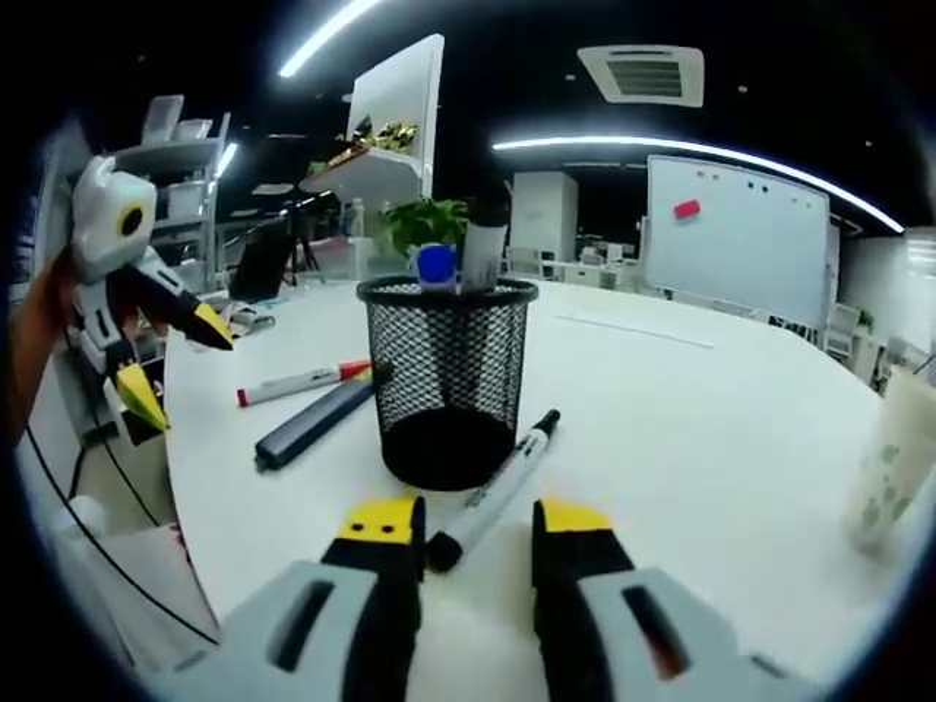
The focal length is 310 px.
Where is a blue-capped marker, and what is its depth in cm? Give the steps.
Location: (435, 265)
Edges: (435, 244), (435, 290)
Span in the image = 290 − 244 = 46 px
True span ≈ 1.6 cm
Distance from the camera = focal length × true span ÷ span in the image = 310 × 1.6 ÷ 46 = 10.8 cm
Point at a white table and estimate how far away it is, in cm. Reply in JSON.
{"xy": [688, 424], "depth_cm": 19.7}
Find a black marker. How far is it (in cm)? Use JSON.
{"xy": [495, 486], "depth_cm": 13.2}
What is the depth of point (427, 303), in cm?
10.9
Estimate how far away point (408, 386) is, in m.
0.127
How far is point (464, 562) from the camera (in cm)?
10.2
